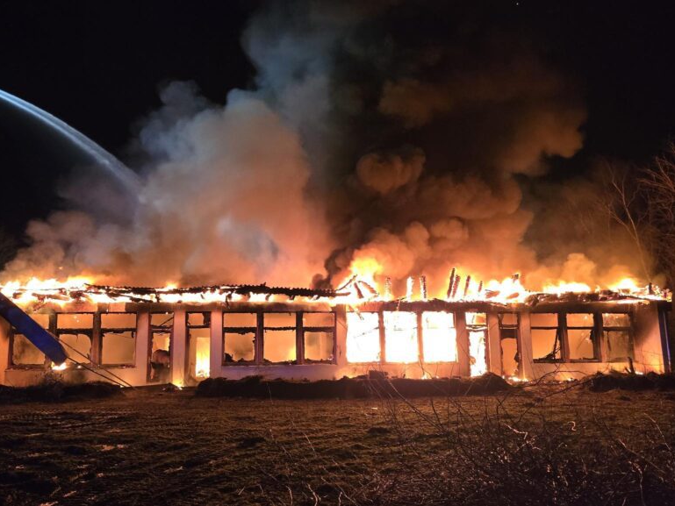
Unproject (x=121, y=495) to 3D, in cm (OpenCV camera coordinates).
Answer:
(-276, 309, 717)

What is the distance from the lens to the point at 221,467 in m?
8.32

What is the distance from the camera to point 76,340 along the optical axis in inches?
779

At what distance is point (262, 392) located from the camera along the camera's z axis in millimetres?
15971

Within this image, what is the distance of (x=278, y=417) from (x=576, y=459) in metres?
7.13

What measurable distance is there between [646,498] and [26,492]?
289 inches

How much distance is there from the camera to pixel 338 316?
2017cm

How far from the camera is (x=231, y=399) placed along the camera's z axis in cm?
1534

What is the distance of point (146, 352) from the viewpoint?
62.3ft

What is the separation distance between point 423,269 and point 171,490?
22.3m

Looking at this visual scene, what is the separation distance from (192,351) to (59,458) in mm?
11845

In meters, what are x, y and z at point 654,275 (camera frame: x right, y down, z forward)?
(15.78, 1.14, 29.48)

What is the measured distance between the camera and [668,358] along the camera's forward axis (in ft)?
71.2

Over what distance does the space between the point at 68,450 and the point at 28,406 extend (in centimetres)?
557

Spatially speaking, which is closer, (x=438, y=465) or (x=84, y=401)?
(x=438, y=465)

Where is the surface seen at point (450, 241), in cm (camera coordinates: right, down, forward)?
(578, -58, 2974)

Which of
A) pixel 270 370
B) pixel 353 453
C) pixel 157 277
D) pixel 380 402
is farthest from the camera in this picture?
pixel 157 277

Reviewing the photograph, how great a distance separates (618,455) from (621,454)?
39mm

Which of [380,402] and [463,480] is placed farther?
[380,402]

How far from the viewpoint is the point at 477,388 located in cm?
1696

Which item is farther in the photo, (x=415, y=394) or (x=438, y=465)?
(x=415, y=394)

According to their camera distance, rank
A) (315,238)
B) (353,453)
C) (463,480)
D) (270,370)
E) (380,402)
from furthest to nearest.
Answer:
1. (315,238)
2. (270,370)
3. (380,402)
4. (353,453)
5. (463,480)

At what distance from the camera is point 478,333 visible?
22591 mm
